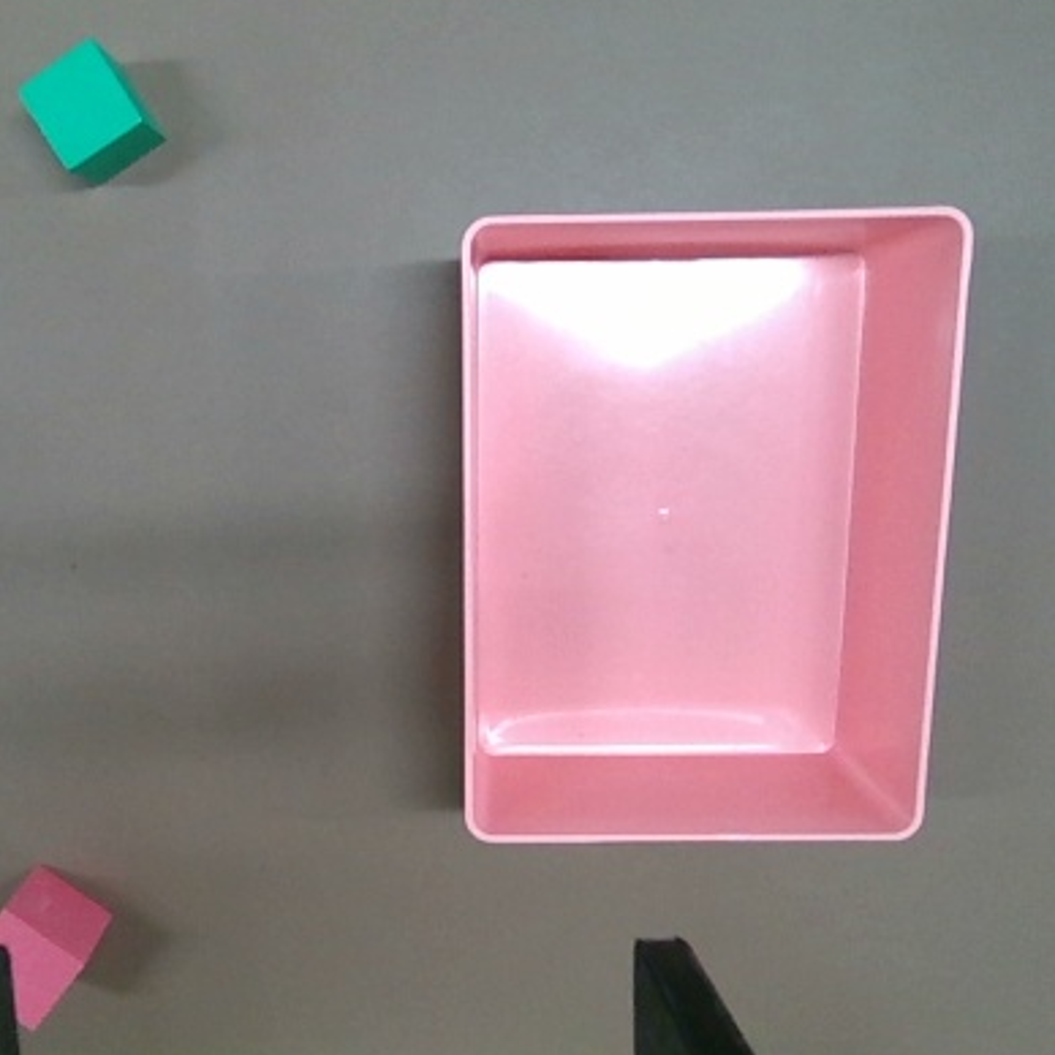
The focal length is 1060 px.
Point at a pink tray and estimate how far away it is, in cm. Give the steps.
Position in the image: (898, 517)
Endpoints: (716, 216), (719, 839)
Size in pixels = √((719 - 716)² + (839 - 216)²) = 623 px
Physical size ≈ 32.5 cm
Distance = focal length · physical size / size in pixels = 1060 · 32.5 / 623 = 55.3 cm
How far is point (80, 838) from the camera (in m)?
0.686
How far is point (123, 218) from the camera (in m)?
0.602
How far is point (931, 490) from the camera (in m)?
0.533
